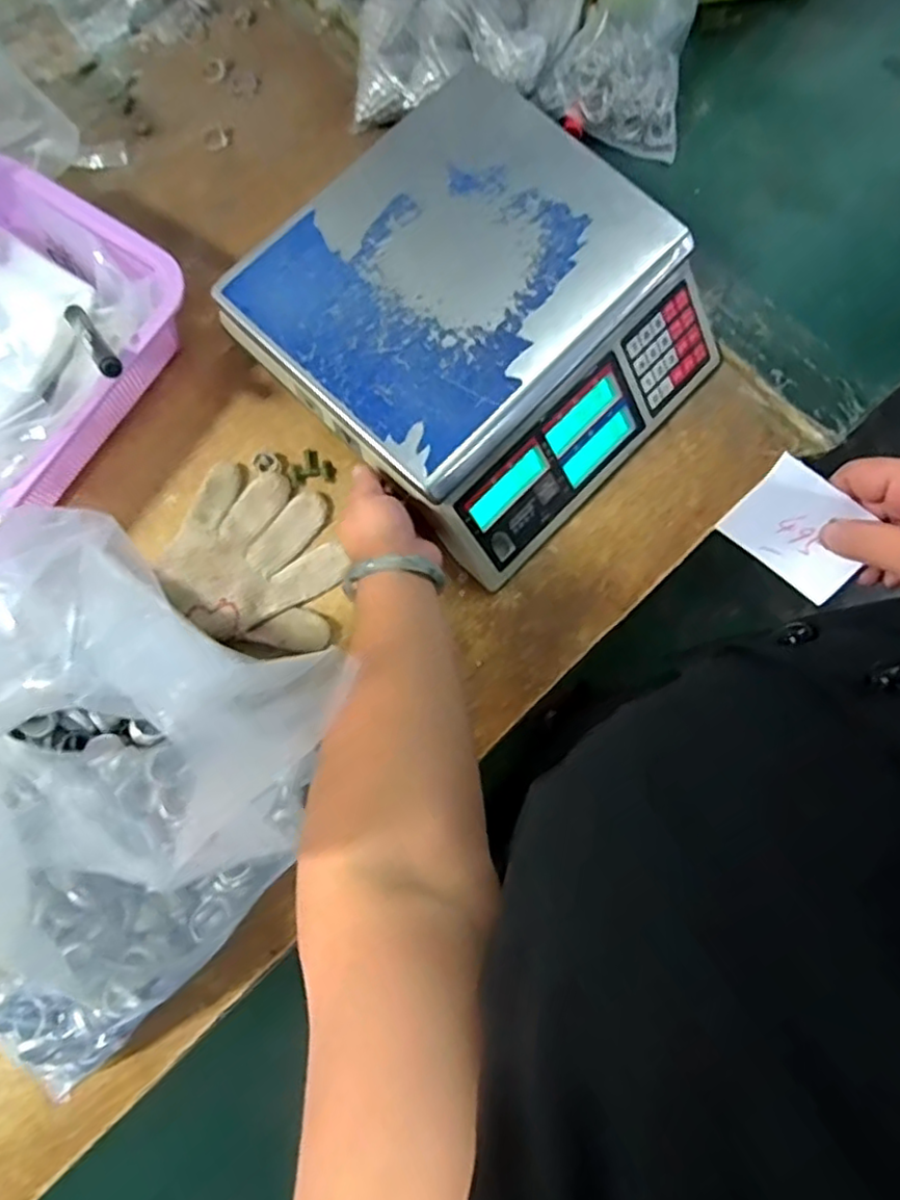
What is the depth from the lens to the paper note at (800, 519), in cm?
36.7
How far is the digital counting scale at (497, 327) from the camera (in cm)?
52.6
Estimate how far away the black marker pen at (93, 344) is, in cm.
51.3
